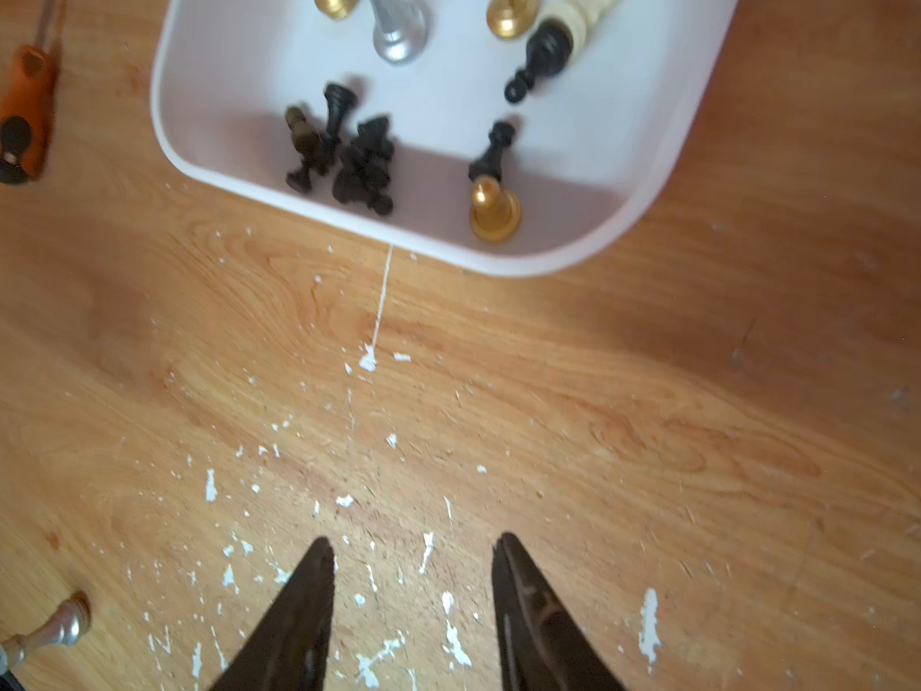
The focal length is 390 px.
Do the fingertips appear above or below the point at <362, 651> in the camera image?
Above

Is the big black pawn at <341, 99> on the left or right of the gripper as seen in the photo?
Left

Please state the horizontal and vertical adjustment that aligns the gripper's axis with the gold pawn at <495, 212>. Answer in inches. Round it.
1 in right, then 2 in up

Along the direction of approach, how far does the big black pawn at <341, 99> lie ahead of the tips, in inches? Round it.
7 in

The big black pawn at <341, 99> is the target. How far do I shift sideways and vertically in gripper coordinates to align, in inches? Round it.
2 in left, then 4 in up

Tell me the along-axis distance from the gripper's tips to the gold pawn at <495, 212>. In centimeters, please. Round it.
12 cm

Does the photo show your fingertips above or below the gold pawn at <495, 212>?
Below

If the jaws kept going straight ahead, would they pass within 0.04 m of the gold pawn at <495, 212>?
No

